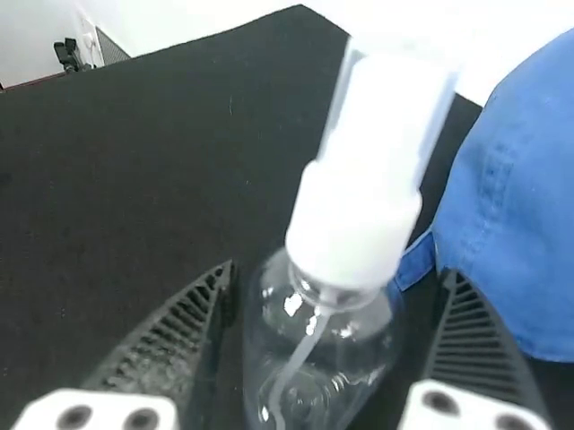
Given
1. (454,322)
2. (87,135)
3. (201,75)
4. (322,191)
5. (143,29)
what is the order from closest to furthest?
1. (322,191)
2. (454,322)
3. (87,135)
4. (201,75)
5. (143,29)

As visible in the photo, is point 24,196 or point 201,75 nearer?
point 24,196

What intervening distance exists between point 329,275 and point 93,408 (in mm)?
49

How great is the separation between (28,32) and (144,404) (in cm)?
139.6

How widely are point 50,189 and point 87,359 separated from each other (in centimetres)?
10.4

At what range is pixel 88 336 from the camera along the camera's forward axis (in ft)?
0.580

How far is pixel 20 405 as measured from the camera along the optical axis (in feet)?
0.520

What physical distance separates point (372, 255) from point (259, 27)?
0.335m

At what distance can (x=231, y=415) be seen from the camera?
0.160 metres

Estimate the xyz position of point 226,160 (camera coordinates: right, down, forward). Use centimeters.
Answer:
(-3.4, -3.0, 24.9)

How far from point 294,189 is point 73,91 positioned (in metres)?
0.175

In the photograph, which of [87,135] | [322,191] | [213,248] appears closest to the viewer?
[322,191]

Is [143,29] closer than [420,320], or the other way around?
[420,320]

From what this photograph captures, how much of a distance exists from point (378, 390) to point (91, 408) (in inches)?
4.99

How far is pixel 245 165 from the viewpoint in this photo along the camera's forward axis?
24.7cm

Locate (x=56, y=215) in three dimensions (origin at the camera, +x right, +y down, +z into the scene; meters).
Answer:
(-0.119, 0.003, 0.216)

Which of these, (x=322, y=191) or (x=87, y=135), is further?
(x=87, y=135)

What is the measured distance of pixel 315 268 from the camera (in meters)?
0.076

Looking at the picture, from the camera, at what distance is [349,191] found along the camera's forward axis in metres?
0.068

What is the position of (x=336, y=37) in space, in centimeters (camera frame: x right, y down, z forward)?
(4.8, -15.0, 35.5)

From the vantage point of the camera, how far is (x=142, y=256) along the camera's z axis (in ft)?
0.665

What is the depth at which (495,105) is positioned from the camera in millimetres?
183

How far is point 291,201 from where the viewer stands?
0.231 meters
